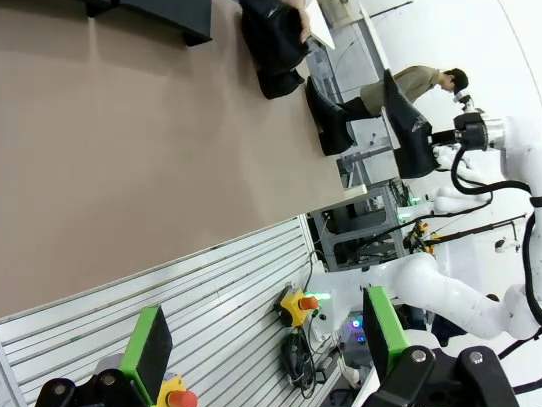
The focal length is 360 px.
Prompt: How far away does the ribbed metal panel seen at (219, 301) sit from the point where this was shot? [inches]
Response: I'd say 30 in.

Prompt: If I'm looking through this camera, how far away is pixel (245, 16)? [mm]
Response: Pixel (245, 16) sits about 831 mm away.

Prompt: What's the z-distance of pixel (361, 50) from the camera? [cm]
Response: Maybe 435 cm.

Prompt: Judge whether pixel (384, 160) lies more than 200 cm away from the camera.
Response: Yes

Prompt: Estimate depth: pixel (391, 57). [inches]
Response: It's roughly 155 in from the lens.

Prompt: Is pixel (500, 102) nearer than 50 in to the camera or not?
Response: No

